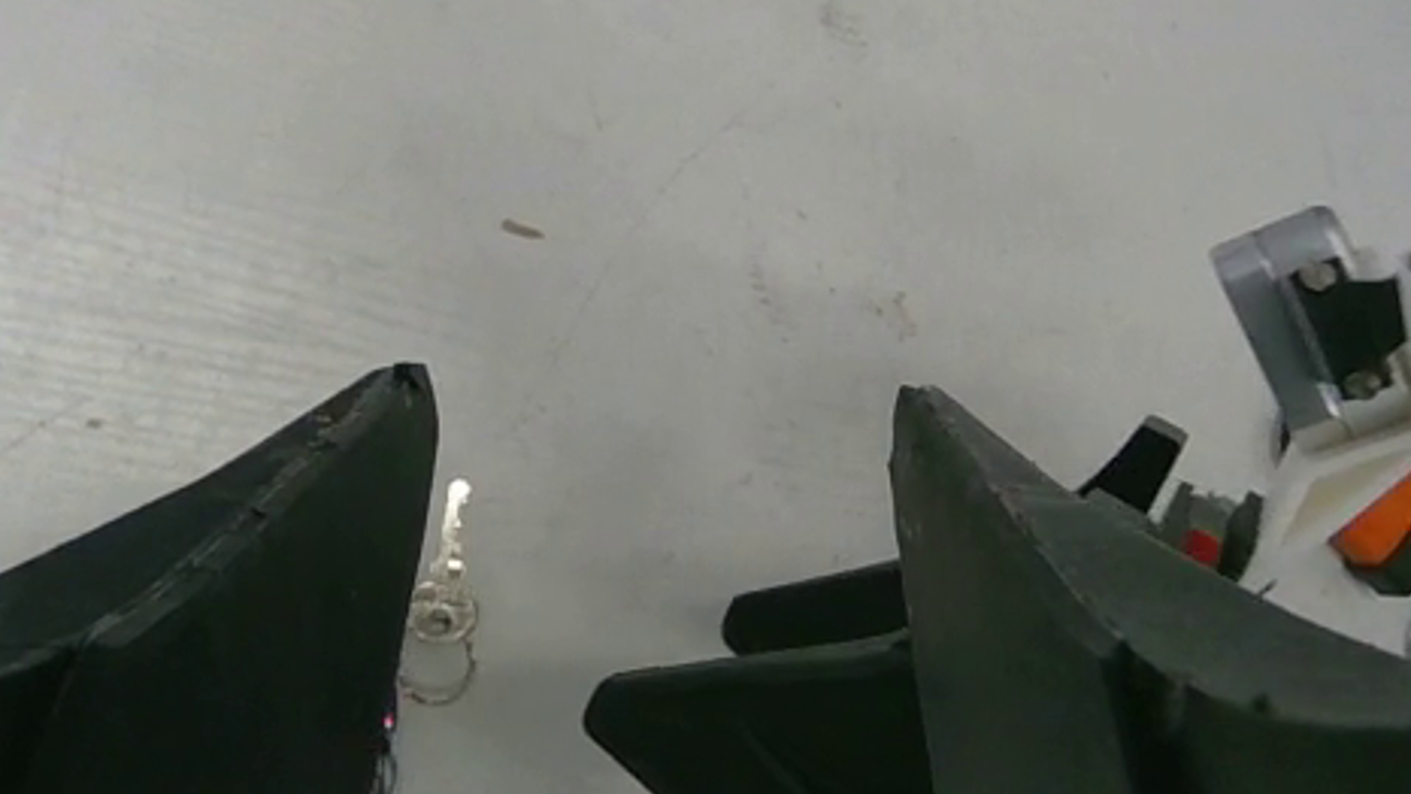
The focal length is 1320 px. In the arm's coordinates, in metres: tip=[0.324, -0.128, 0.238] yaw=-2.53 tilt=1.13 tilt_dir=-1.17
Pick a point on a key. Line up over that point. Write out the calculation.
Key: pixel (449, 574)
Spot straight below the gripper: (353, 466)
Offset right in the image ≈ 0.028 m
Offset up in the image ≈ -0.028 m
Image right, in the arm's axes = (cos(yaw), sin(yaw)) = (cos(-2.53), sin(-2.53)) = (-0.819, -0.574)
Image up, in the arm's axes = (-sin(yaw), cos(yaw)) = (0.574, -0.819)
Move = offset right * image right + offset up * image up = 0.028 * (-0.819, -0.574) + (-0.028) * (0.574, -0.819) = (-0.039, 0.007) m
Target = tip + move = (0.324, -0.128) + (-0.039, 0.007) = (0.285, -0.121) m
Distance to move = sqrt((-0.039)^2 + 0.007^2) = 0.040 m
Lined up before moving (within 0.02 m)? 0.040 >= 0.02, so no
